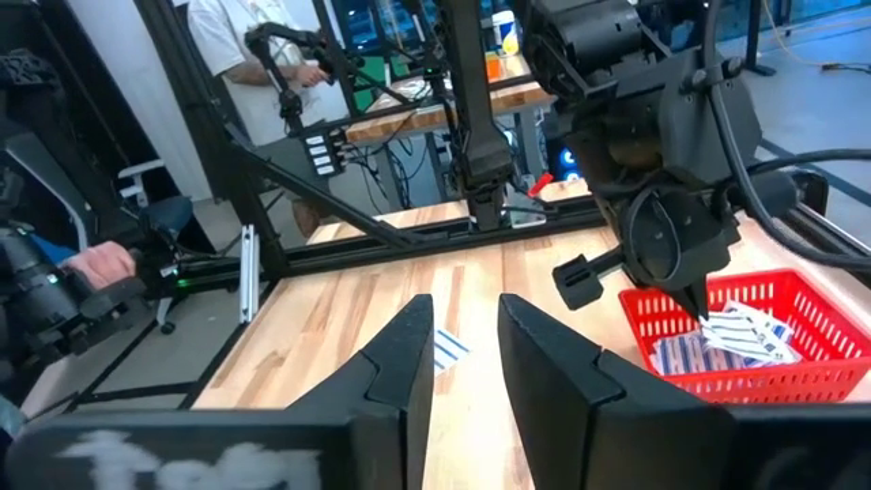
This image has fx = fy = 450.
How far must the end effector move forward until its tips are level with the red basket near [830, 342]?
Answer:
Approximately 20.0 centimeters.
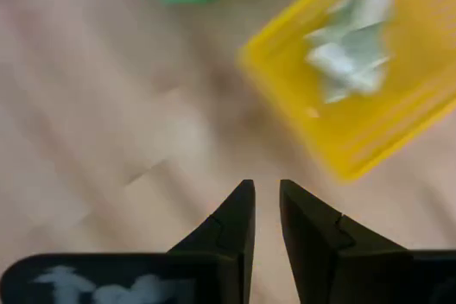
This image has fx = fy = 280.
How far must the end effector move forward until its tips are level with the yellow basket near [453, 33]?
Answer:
Approximately 13.3 centimeters.
